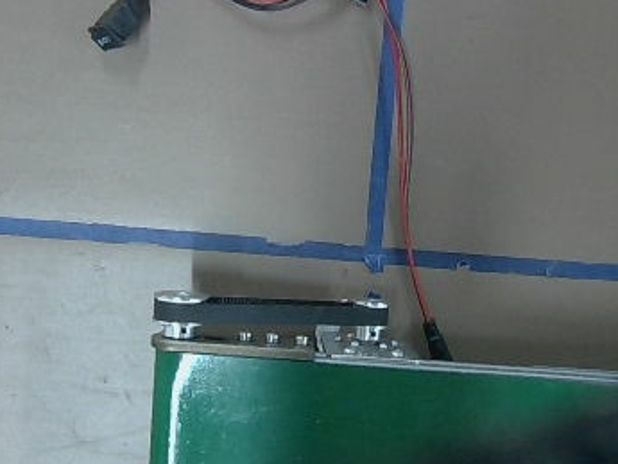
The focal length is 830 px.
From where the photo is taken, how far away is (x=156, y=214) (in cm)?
47.6

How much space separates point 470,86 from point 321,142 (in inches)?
3.55

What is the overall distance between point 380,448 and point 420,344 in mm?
88

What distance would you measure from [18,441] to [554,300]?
326mm

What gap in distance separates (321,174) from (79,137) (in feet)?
0.451

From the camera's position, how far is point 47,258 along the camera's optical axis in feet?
1.557

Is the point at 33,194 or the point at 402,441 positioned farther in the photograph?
the point at 33,194

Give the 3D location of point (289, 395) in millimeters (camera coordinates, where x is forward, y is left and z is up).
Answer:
(412, 10, -82)

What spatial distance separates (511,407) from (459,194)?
129mm

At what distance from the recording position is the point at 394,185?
480mm

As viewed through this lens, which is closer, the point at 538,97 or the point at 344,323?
the point at 344,323

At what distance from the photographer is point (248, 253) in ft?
1.572

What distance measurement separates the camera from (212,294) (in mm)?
479

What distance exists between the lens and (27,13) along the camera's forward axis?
1.528ft

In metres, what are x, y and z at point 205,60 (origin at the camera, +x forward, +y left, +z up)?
(0.471, 0.058, 0.096)

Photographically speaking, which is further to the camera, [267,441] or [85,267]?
[85,267]

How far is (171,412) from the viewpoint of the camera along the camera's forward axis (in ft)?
1.346

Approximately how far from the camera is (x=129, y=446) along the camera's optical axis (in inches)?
19.05

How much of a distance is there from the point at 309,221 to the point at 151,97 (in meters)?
0.112

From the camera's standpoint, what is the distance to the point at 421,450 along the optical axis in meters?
0.417

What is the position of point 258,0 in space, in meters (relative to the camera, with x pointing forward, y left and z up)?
(0.469, 0.028, 0.127)
